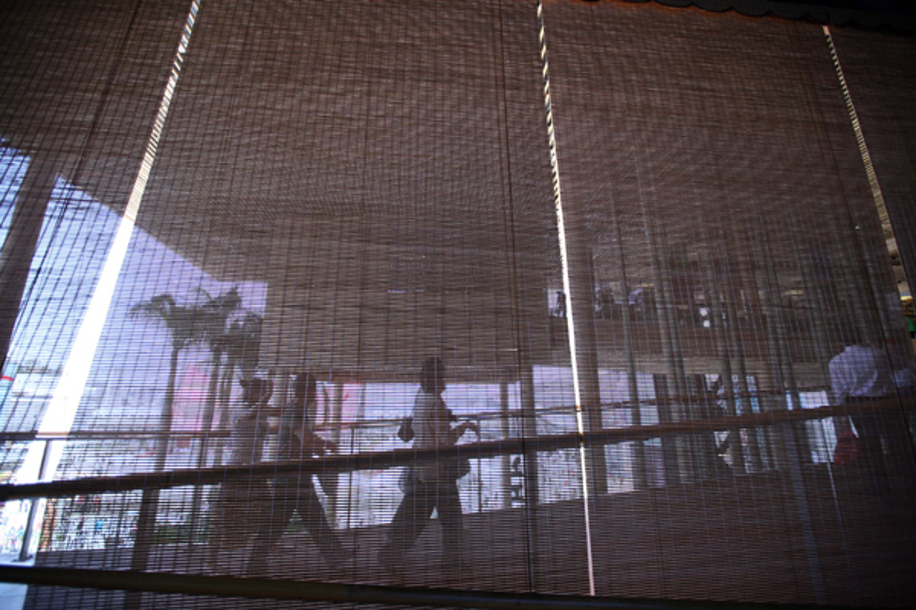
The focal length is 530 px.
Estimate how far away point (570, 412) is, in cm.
446.6
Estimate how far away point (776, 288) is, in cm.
507.5
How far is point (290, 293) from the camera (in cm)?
448.9
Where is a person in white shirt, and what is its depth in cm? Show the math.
Position in the image: (429, 475)
Opposite edges: (397, 569), (441, 362)
Span in the image = sqrt((441 - 397)**2 + (569 - 362)**2) = 212 px
Actual span ~ 168.0 cm
Distance from the camera = focal length * actual span / span in the image = 530 * 168.0 / 212 = 420.0 cm
